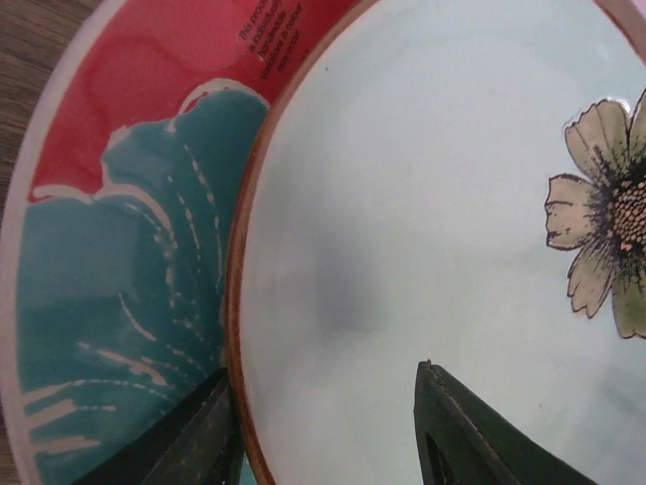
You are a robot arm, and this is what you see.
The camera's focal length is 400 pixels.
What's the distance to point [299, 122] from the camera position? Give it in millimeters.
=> 96 mm
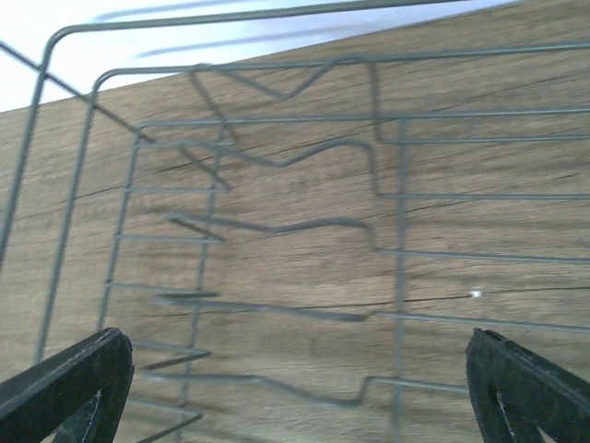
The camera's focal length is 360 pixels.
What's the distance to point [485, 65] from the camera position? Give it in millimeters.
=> 207 mm
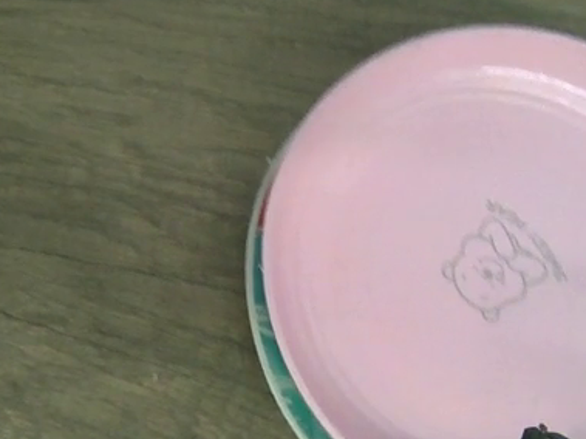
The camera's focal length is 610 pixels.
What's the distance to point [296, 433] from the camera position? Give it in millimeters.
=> 263 mm
